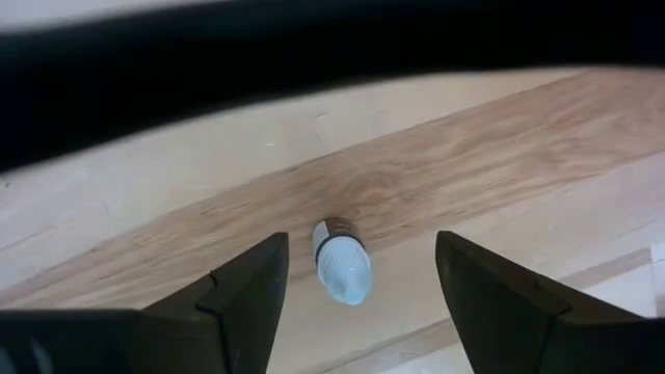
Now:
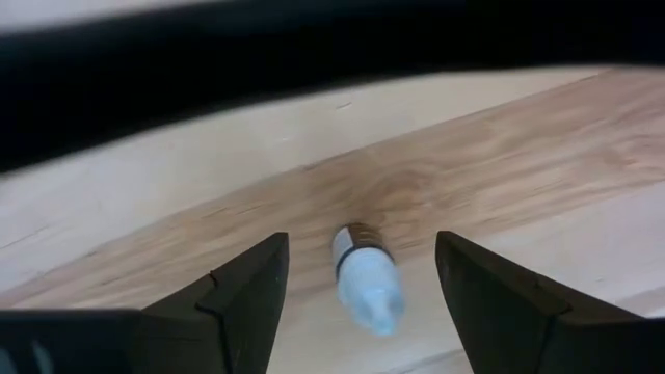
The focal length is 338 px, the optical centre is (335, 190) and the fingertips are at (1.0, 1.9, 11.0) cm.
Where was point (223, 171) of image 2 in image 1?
[215, 173]
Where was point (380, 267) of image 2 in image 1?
[353, 252]
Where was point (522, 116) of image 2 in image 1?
[472, 123]
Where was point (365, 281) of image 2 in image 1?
[339, 264]
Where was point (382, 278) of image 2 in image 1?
[354, 261]
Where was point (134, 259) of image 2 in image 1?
[133, 253]
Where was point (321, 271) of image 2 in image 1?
[304, 259]
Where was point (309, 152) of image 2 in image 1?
[290, 155]
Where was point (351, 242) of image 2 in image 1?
[327, 233]
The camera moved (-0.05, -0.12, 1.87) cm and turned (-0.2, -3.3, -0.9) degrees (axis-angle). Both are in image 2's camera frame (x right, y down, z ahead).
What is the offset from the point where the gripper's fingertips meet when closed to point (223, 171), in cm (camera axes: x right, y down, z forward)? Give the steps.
Same point in image 1: (215, 173)
Lens distortion: small
With the camera's turn undone = (215, 173) rotated by (0.2, 3.3, 0.9) degrees = (237, 170)
Shift in x = 237 − 223 = 14 px
Pixels from centre = 237 − 335 = -98 px
Depth = (focal length × move right − pixels from centre × move ahead) ÷ shift = (338 × (-0.05) − (-98) × 1.87) ÷ 14 = (-16.9 − (-183.26)) ÷ 14 = 166.36 ÷ 14 = 11.9 cm
Right of the camera = (x − centre x) × depth ÷ focal length = (223 − 335) × 11.9 ÷ 338 = -3.9 cm
Down from the camera = (y − centre y) × depth ÷ focal length = (171 − 190) × 11.9 ÷ 338 = -0.7 cm
From the fingertips = (right, down, depth) − fingertips = (-3.9, -0.7, 11.9) − (1.0, 1.9, 11.0) = (-4.9, -2.6, 0.9) cm
Would the fingertips close on that exact spot? no
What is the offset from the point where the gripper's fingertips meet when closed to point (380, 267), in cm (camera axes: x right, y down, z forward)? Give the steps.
Same point in image 1: (353, 252)
Lens distortion: small
With the camera's turn undone = (353, 252) rotated by (0.2, 3.3, 0.9) degrees = (372, 251)
Shift in y = 251 − 267 = -16 px
Pixels from centre = 251 − 190 = 61 px
Depth = (focal length × move down − pixels from centre × move ahead) ÷ shift = (338 × (-0.12) − 61 × 1.87) ÷ (-16) = (-40.56 − 114.07) ÷ (-16) = -154.63 ÷ (-16) = 9.7 cm
Right of the camera = (x − centre x) × depth ÷ focal length = (380 − 335) × 9.7 ÷ 338 = 1.3 cm
Down from the camera = (y − centre y) × depth ÷ focal length = (267 − 190) × 9.7 ÷ 338 = 2.2 cm
From the fingertips = (right, down, depth) − fingertips = (1.3, 2.2, 9.7) − (1.0, 1.9, 11.0) = (0.3, 0.3, -1.3) cm
Would the fingertips close on that exact spot? yes
